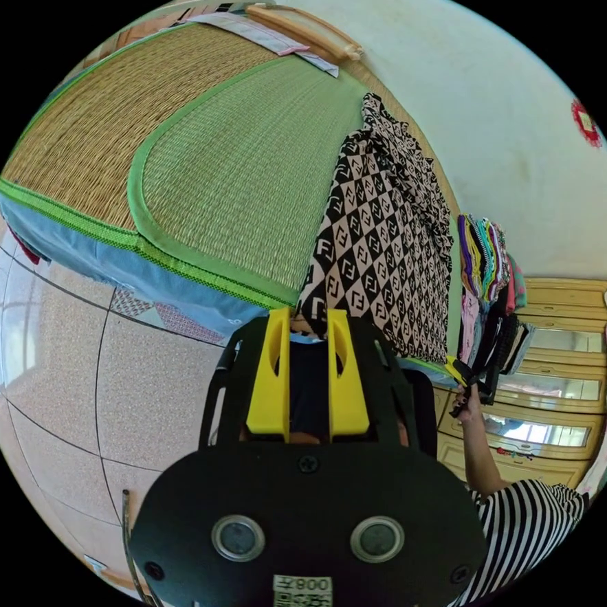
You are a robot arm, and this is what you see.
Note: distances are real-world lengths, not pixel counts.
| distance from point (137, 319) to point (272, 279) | 71.8 centimetres |
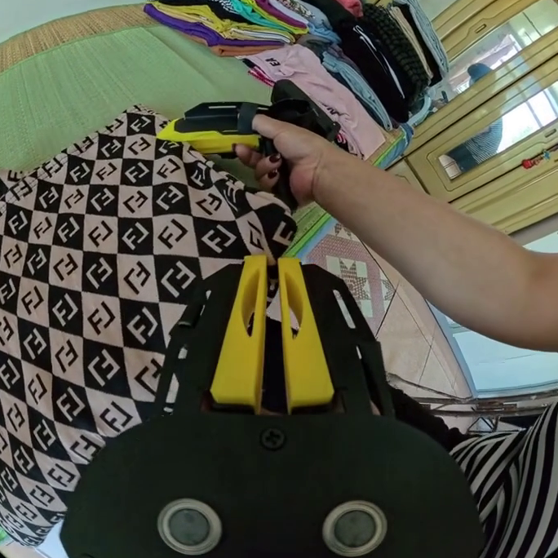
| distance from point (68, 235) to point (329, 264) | 141.4 centimetres |
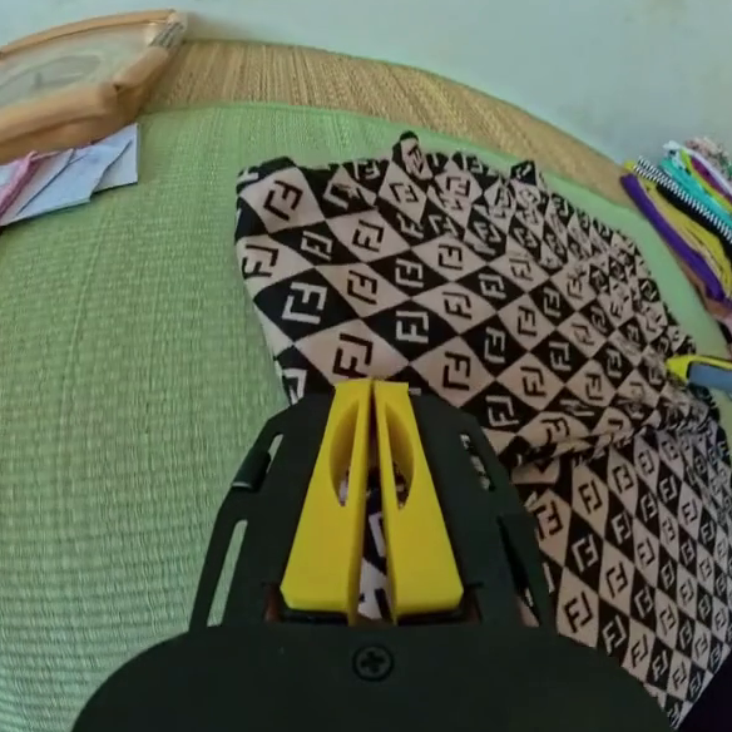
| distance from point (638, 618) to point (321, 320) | 35.5 centimetres |
